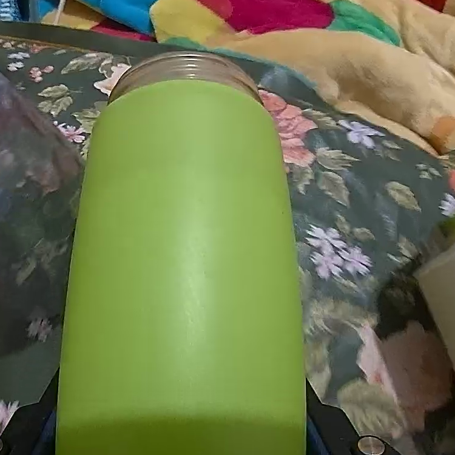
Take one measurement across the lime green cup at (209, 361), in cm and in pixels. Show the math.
True size: about 5.7 cm
Opposite edges: (61, 358), (303, 363)
Size in pixels = sqrt((303 - 61)^2 + (363 - 358)^2) = 242 px
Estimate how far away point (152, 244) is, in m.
0.08
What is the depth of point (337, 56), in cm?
27.0
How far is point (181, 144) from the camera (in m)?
0.09
